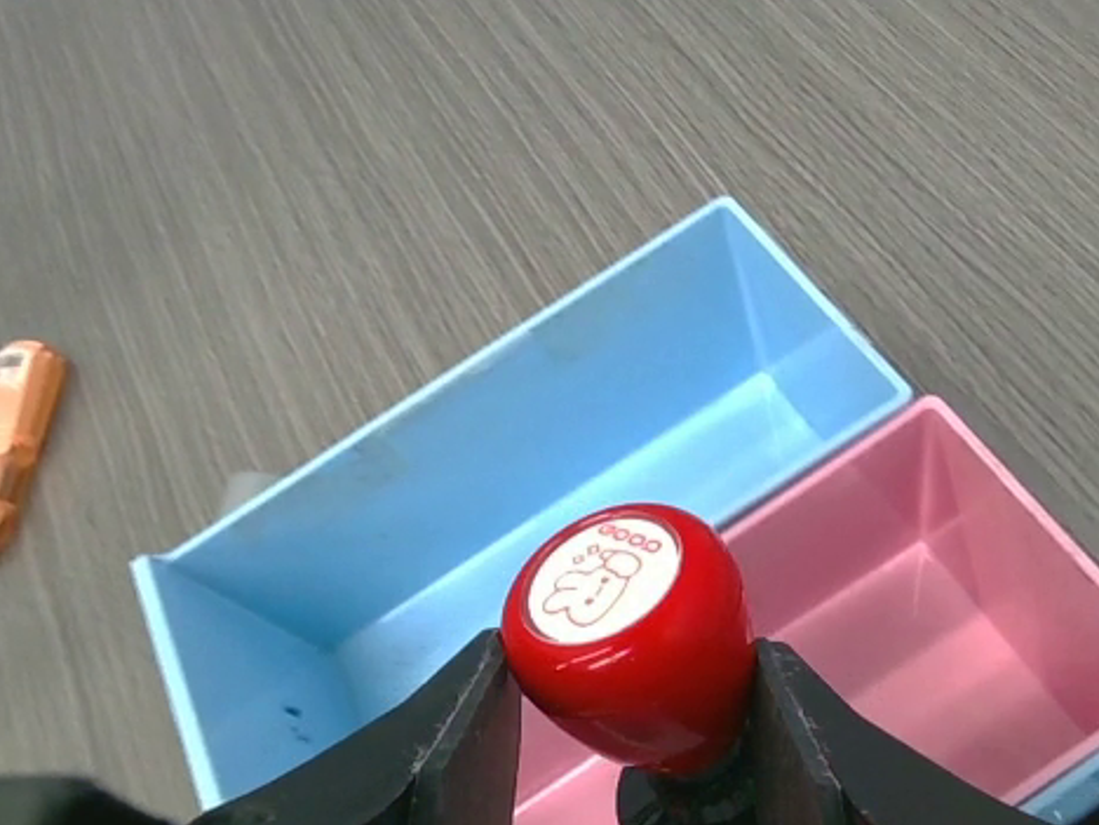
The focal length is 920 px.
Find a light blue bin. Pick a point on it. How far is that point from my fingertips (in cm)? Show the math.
Where the fingertips would meet: at (639, 662), depth ≈ 14.9 cm
Light blue bin: at (696, 374), depth ≈ 26.5 cm
Forward = object depth - fingertip depth = 26.5 - 14.9 = 11.6 cm
Right of the fingertips ≈ 1.4 cm
Down from the fingertips ≈ -6.9 cm
Total distance = √(forward² + right² + down²) = √(11.6² + 1.4² + (-6.9)²) = 13.6 cm
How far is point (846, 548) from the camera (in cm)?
22.7
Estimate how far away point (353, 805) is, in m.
0.080
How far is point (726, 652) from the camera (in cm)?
13.0
